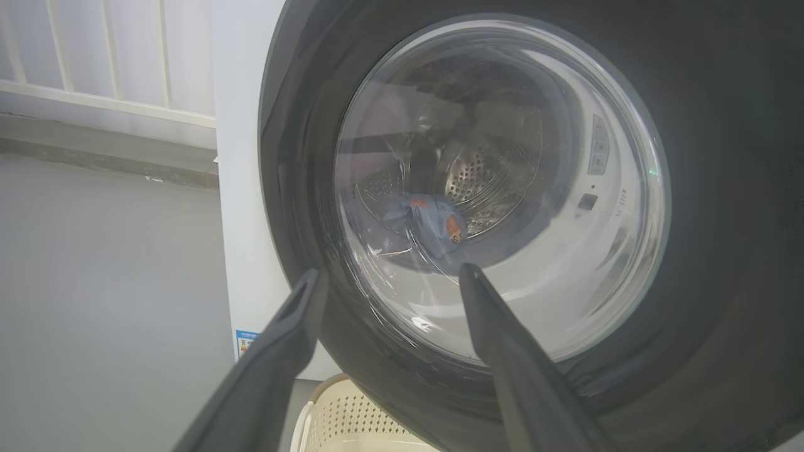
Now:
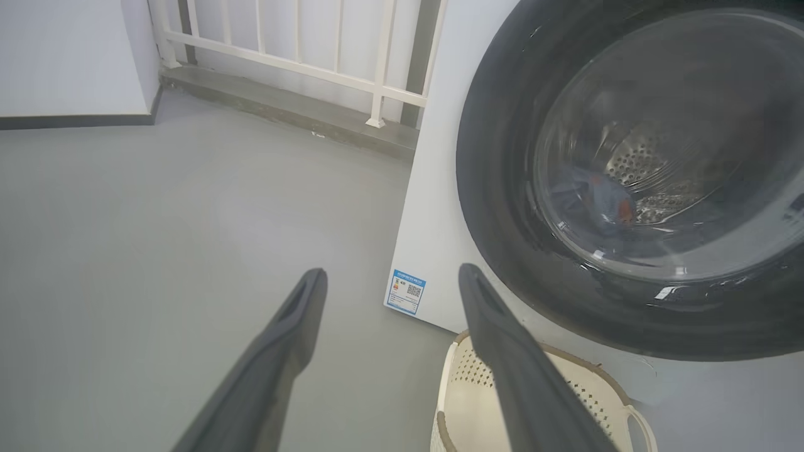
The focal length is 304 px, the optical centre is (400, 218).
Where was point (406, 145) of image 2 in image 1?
hidden
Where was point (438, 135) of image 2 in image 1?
[243, 177]
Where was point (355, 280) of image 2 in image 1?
[201, 351]
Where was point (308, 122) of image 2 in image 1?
[141, 166]
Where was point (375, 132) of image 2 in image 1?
hidden
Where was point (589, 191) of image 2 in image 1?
[415, 216]
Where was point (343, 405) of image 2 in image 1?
out of view
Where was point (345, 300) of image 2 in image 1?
[187, 380]
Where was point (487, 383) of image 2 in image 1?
[362, 430]
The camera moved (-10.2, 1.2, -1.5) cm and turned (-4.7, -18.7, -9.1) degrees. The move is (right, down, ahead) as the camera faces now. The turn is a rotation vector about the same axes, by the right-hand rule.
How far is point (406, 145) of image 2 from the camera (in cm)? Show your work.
Match in image 1: hidden, so can't triangulate
Estimated depth ≈ 114.0 cm
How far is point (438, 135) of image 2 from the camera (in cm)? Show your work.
Match in image 1: (243, 177)
Lens distortion: small
Corrected for the turn = (243, 177) rotated by (4.7, 18.7, 9.1) degrees = (361, 142)
Shift in x = 361 - 438 = -77 px
Pixels from centre = 361 - 400 = -39 px
Depth = (focal length * move right - pixels from centre * move ahead) / shift = (304 * (-10.2) - (-39) * (-1.5)) / (-77) = (-3100.8 - 58.5) / (-77) = -3159.3 / (-77) = 41.0 cm
